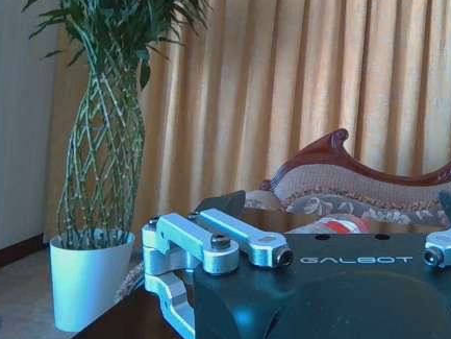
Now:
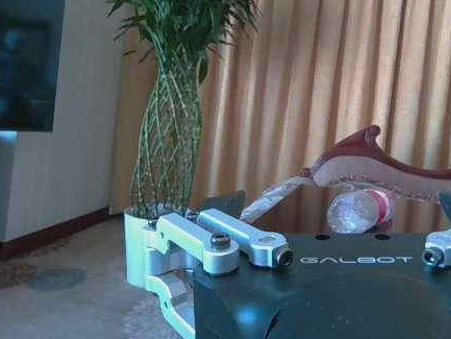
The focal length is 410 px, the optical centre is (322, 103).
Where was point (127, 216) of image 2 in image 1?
[54, 248]
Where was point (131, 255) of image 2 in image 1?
[59, 295]
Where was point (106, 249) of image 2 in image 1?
[34, 286]
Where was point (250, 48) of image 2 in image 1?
[202, 48]
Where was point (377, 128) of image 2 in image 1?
[345, 132]
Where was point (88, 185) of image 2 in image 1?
[14, 210]
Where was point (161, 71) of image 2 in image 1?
[93, 74]
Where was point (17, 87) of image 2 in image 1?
out of view
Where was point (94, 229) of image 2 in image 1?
[22, 262]
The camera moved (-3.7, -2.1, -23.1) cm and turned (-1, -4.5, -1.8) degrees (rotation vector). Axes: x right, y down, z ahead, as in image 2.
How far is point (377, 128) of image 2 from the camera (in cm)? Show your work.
Match in image 1: (345, 132)
Lens distortion: small
Without the rotation = (345, 132) rotated by (1, 4.5, 1.8) degrees = (377, 126)
Shift in y = 126 − 128 = -2 px, too small to triangulate
Depth by eye ≈ 203.3 cm
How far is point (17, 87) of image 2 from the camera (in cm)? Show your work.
Match in image 1: out of view, so can't triangulate
Depth by eye ≈ 187.4 cm
